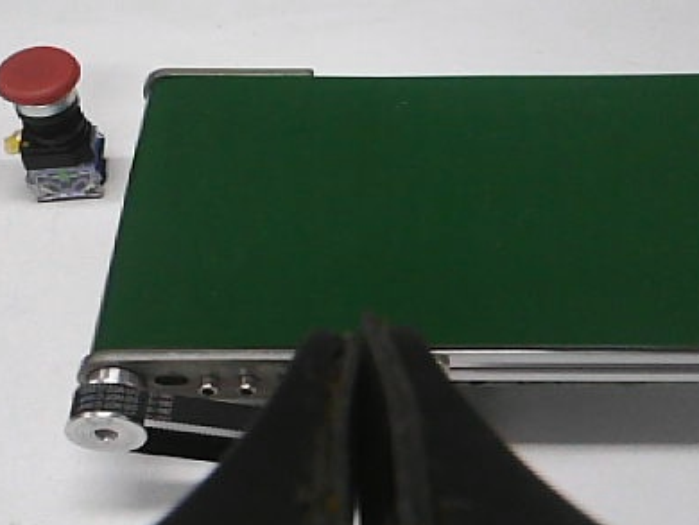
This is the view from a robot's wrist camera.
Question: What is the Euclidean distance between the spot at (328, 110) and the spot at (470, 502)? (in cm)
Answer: 34

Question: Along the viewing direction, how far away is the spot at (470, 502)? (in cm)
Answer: 7

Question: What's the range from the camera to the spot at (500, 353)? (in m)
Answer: 0.32

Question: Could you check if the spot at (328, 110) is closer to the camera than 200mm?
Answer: nope

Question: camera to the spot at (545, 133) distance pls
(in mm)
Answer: 391

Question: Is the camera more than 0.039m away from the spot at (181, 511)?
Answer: yep

